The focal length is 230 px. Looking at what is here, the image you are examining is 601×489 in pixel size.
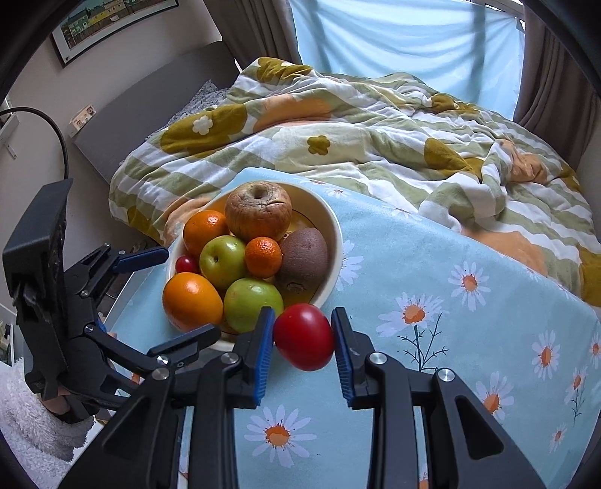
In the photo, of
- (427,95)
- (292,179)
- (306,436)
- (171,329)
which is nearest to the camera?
(306,436)

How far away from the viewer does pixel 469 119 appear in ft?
1.938

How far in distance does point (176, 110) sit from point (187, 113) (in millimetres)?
128

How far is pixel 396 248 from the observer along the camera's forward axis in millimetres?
233

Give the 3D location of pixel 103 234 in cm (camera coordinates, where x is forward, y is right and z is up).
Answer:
(83.4, -99.3, 10.9)

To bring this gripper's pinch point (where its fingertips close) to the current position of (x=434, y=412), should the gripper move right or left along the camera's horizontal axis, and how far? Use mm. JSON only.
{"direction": "right", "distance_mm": 44}

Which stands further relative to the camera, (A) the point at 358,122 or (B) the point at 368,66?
(B) the point at 368,66

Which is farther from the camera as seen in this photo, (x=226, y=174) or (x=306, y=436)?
(x=226, y=174)

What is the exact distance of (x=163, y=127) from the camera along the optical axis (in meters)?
0.879

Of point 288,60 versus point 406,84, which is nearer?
point 406,84

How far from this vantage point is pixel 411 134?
1.732ft

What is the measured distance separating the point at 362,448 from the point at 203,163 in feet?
2.570

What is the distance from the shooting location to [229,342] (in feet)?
0.611

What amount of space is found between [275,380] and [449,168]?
0.605 metres

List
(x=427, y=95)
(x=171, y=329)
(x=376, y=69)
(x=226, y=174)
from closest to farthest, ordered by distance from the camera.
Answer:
(x=171, y=329) < (x=226, y=174) < (x=427, y=95) < (x=376, y=69)

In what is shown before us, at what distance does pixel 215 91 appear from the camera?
0.987 m

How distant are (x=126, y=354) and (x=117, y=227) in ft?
3.854

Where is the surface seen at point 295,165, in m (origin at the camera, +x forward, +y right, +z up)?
(0.608, -0.016, 0.253)

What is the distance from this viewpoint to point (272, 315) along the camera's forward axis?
4.58 inches

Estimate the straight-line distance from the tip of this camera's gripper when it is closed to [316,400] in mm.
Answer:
102

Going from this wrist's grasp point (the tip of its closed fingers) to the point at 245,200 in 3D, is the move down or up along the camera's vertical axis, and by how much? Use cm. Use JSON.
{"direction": "up", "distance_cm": 9.1}

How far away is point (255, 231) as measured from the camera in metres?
0.213

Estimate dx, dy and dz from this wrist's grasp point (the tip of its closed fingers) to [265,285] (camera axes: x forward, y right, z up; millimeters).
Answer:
(62, -31, 12)

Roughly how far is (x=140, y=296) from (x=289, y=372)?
225 millimetres

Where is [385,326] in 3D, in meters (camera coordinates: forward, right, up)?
(0.196, 0.078, -0.064)

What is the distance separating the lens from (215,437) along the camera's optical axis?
1.75 inches

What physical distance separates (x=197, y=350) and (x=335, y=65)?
61.44 inches
